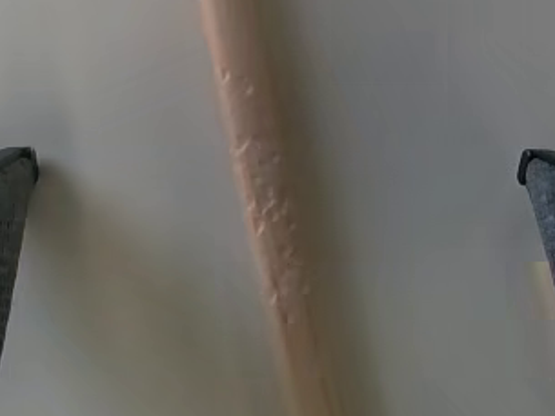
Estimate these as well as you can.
Query: Need depth of the spot at pixel (39, 29) from the camera. Use a full sentence.
Result: Looking through the camera, the spot at pixel (39, 29) is about 103 millimetres away.
Query: distance from camera to the spot at pixel (211, 249)? Use a full sentence.
Result: The spot at pixel (211, 249) is at a depth of 106 millimetres.
Query: Length of the straight line joining the spot at pixel (228, 142) and the spot at pixel (211, 249)? Use a full sentence.
Result: A string stretched from the spot at pixel (228, 142) to the spot at pixel (211, 249) would measure 16 millimetres.
Query: What distance separates the spot at pixel (348, 387) from the camera? Use a full sentence.
Result: From the look of it, the spot at pixel (348, 387) is 109 millimetres from the camera.
Query: Along the viewing direction, how far away is the spot at pixel (232, 40)? Use a full sentence.
Result: The camera depth at the spot at pixel (232, 40) is 106 millimetres.
